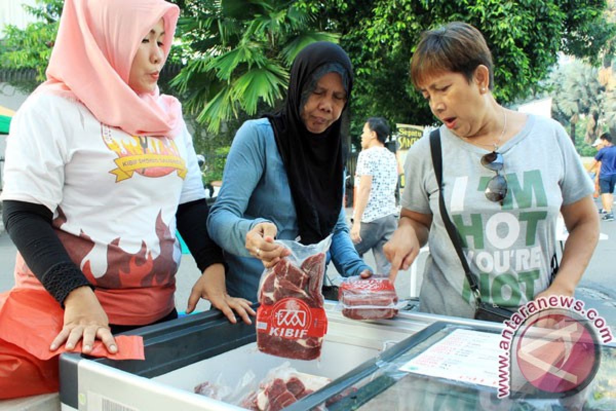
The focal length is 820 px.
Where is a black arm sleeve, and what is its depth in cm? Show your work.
Position in the image: (197, 234)
Edge pixels: (187, 203), (209, 265)
Span in pixels = √((209 - 187)² + (265 - 203)²) = 66 px
Real span ≈ 19.9 cm
Depth = focal length × real span / span in pixels = 820 × 19.9 / 66 = 247.2 cm
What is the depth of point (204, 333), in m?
2.131
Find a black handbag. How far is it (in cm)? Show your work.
Position in the image: (456, 240)
Edge pixels: (430, 134), (502, 321)
Span in pixels = √((502 - 430)² + (321 - 134)²) = 200 px
Real span ≈ 56.1 cm
Depth = focal length × real span / span in pixels = 820 × 56.1 / 200 = 230.0 cm
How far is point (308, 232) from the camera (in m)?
2.510
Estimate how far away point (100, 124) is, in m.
2.147
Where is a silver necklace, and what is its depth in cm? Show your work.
Position in the image: (499, 136)
Edge pixels: (483, 145), (506, 122)
Span in pixels = √((506 - 483)² + (145 - 122)²) = 33 px
Real span ≈ 9.5 cm
Depth = focal length × real span / span in pixels = 820 × 9.5 / 33 = 236.1 cm
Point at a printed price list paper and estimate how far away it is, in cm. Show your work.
Position in the image: (461, 358)
Edge pixels: (400, 367), (498, 355)
Span in pixels = √((498 - 400)² + (367 - 355)²) = 99 px
Real span ≈ 22.1 cm
Depth = focal length × real span / span in pixels = 820 × 22.1 / 99 = 183.1 cm
